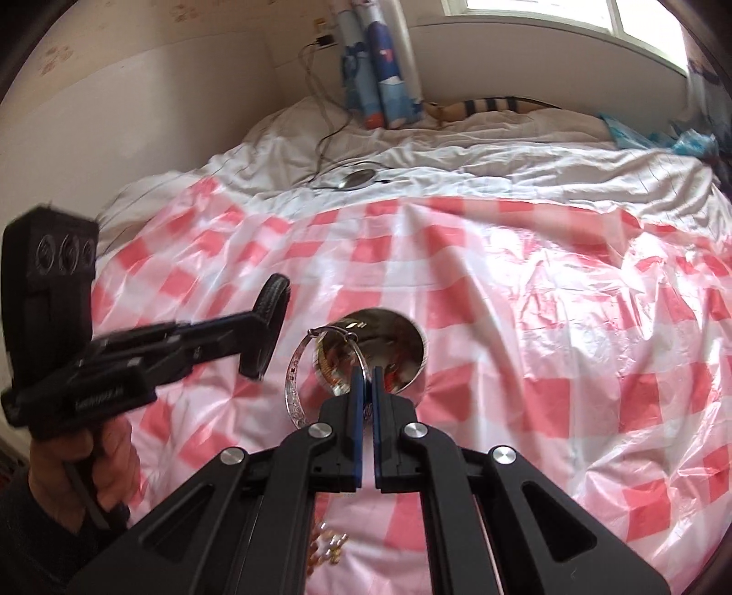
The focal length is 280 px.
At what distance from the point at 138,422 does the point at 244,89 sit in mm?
1145

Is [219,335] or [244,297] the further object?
[244,297]

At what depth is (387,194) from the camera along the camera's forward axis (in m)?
0.532

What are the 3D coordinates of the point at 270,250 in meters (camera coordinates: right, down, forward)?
(-0.175, -0.101, 0.480)

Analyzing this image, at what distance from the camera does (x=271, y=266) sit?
428 millimetres

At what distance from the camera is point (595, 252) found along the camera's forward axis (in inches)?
11.69

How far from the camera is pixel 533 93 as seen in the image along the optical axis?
62.7cm

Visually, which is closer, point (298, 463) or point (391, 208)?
point (298, 463)

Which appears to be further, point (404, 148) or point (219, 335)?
point (404, 148)

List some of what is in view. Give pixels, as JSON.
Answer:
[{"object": "thin silver bangle", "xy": [293, 375]}, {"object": "black bracelet", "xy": [275, 298]}]

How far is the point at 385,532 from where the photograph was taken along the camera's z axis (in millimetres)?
161

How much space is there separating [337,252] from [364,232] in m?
0.061

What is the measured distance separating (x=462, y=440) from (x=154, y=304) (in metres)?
0.444

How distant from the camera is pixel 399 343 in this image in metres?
0.270

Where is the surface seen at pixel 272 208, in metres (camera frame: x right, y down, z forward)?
(-0.226, -0.236, 0.617)

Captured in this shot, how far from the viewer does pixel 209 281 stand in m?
0.431

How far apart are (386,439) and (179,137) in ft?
3.271

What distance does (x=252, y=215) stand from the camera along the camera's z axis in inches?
21.44
